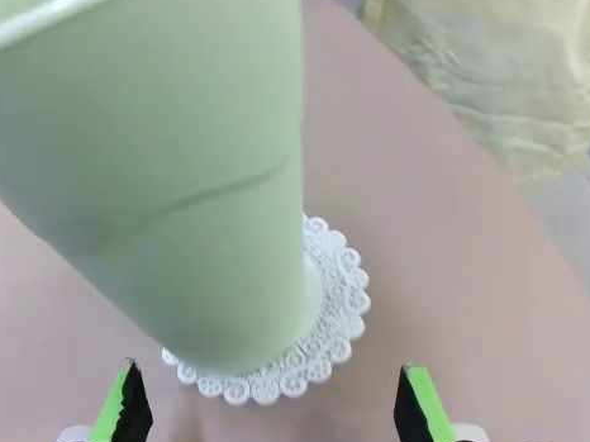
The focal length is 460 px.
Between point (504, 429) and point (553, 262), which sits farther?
point (553, 262)

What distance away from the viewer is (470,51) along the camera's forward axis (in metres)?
0.460

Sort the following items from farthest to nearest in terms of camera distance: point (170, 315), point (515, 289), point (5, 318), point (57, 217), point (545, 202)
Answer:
point (545, 202), point (5, 318), point (515, 289), point (170, 315), point (57, 217)

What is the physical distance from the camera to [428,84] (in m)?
0.519

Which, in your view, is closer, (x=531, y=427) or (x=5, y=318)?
(x=531, y=427)

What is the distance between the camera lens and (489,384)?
16.0 centimetres

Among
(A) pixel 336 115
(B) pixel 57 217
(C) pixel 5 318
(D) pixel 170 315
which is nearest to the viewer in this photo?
(B) pixel 57 217

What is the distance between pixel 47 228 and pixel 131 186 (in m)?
0.026

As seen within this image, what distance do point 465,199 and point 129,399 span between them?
0.173 m

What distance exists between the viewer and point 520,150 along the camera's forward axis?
1.782 ft

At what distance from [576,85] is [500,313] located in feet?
1.374

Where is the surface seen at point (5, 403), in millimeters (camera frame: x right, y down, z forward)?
(-138, 86, 176)

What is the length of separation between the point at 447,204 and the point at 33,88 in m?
0.192

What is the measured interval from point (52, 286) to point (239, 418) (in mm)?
123

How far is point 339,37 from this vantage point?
31.2 cm

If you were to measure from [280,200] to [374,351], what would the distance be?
0.308 feet

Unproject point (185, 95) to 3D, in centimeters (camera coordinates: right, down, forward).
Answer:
(-1.7, -2.0, 6.9)

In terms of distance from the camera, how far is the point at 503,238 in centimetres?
19.9

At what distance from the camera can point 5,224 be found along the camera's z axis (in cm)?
24.5

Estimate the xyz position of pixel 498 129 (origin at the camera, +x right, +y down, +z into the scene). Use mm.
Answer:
(253, -115, 525)

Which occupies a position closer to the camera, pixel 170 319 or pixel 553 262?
pixel 170 319

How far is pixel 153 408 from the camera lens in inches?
6.72

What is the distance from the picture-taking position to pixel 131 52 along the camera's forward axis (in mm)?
59
